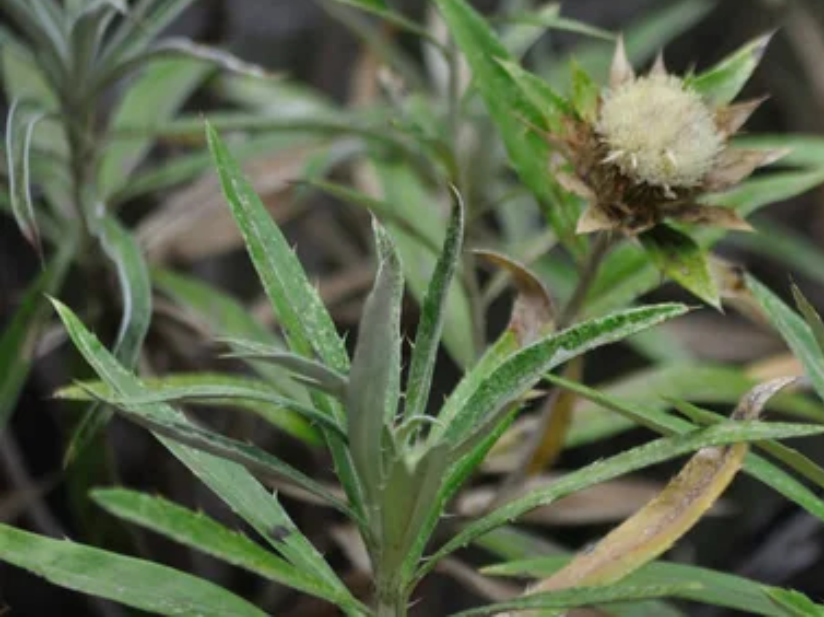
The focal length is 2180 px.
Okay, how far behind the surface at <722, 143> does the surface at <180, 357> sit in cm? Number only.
11
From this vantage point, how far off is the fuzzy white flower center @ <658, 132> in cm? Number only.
40
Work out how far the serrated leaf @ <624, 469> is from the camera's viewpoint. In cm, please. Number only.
39
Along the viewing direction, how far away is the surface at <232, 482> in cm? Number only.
40
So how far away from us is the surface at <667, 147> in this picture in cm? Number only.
40
